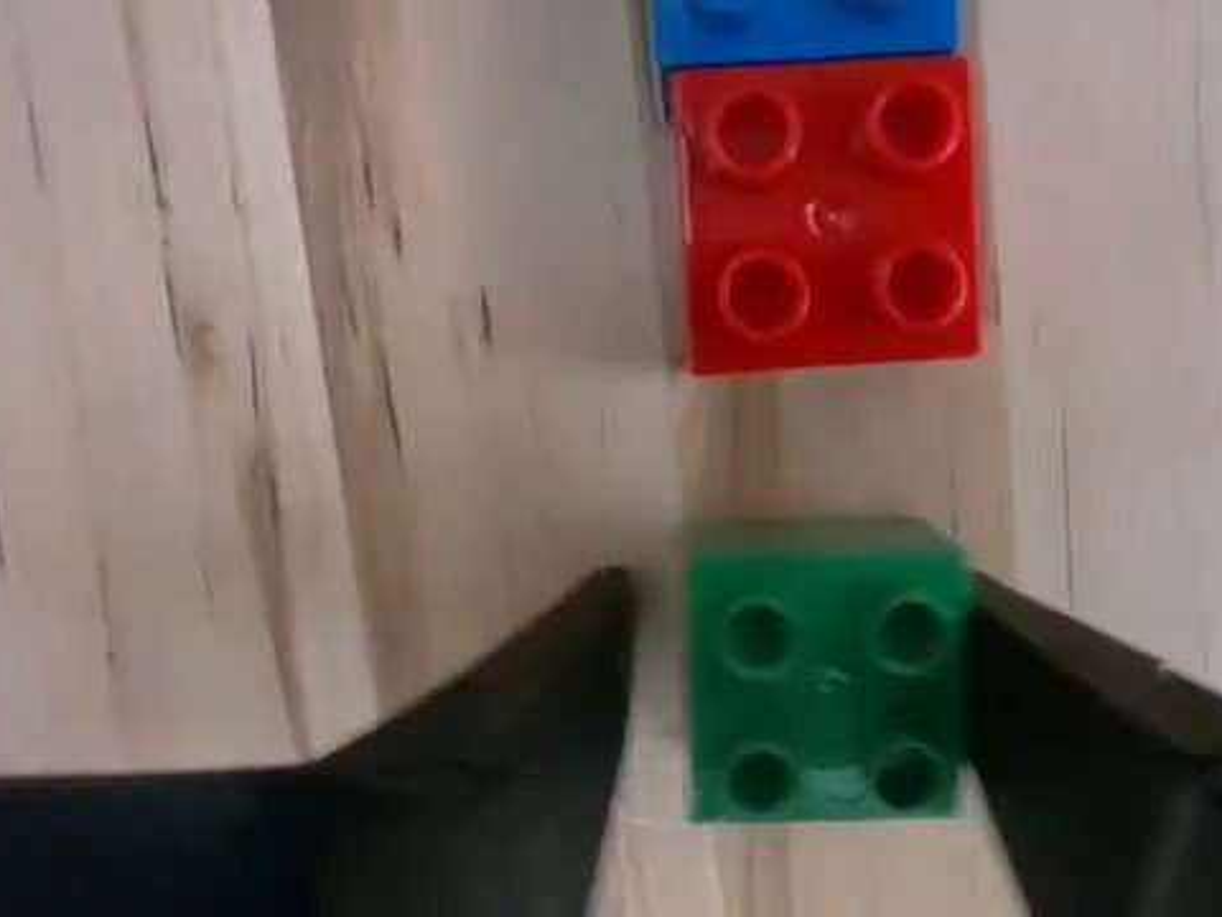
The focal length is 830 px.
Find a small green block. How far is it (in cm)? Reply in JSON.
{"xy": [828, 668], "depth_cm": 9.1}
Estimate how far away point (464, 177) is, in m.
0.102
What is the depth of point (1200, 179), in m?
0.104
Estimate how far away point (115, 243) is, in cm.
10.1
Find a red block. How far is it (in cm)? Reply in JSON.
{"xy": [828, 215], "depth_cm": 8.5}
